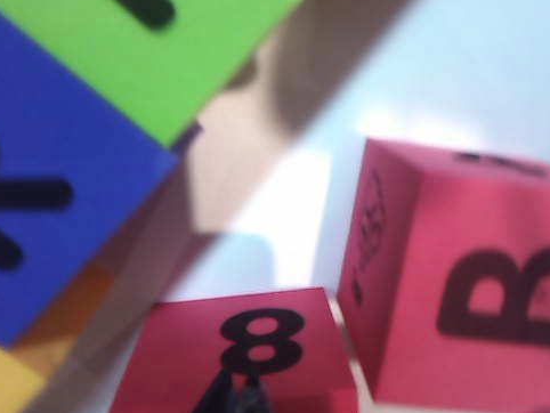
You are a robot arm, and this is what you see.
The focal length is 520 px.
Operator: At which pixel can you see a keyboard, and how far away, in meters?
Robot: I don't see a keyboard.
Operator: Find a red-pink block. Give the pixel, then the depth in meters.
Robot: x=244, y=365, 0.115 meters
